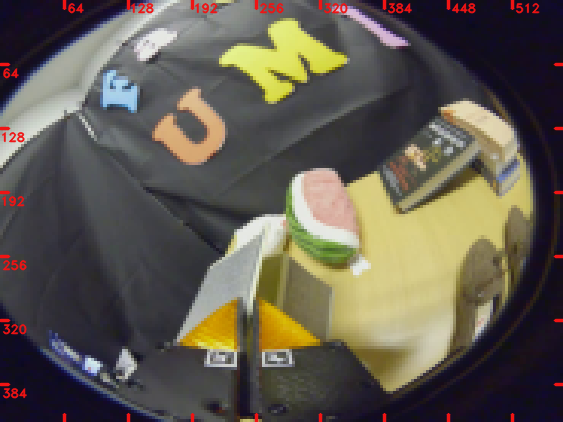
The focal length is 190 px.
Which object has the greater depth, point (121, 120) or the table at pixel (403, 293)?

point (121, 120)

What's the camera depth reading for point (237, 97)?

537 millimetres

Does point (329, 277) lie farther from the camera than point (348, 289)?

yes

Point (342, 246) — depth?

330 millimetres

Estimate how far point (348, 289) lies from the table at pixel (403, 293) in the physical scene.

116 millimetres

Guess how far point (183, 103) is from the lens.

559 millimetres

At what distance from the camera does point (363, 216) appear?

459 millimetres

